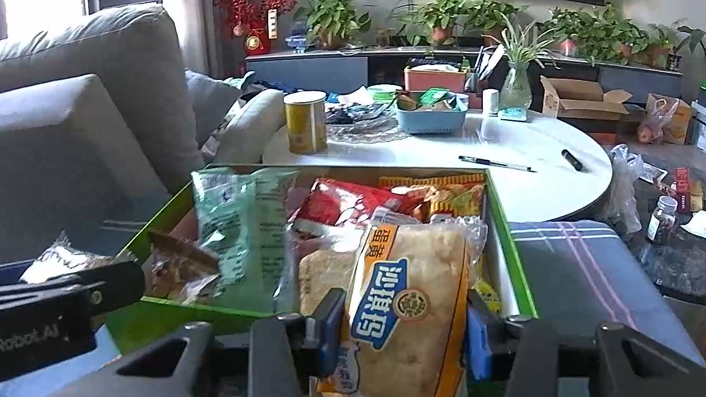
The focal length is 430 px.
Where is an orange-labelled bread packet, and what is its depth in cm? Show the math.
Location: (407, 308)
Endpoints: (348, 299), (463, 333)
Span in the image = √((463 − 348)² + (333 − 299)²) = 120 px
Physical span ≈ 3.3 cm
Depth = focal length × physical span ÷ span in the image = 430 × 3.3 ÷ 120 = 11.8 cm
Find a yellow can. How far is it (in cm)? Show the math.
Location: (305, 123)
Endpoints: (304, 90), (306, 154)
Span in the image = √((306 − 304)² + (154 − 90)²) = 64 px
Physical span ≈ 13.0 cm
Depth = focal length × physical span ÷ span in the image = 430 × 13.0 ÷ 64 = 87.3 cm
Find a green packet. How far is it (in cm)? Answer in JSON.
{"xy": [238, 229], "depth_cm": 27.6}
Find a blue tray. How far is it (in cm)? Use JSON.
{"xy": [432, 117], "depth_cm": 91.7}
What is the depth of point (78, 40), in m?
0.368
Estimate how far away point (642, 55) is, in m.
2.169
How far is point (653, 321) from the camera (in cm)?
27.6
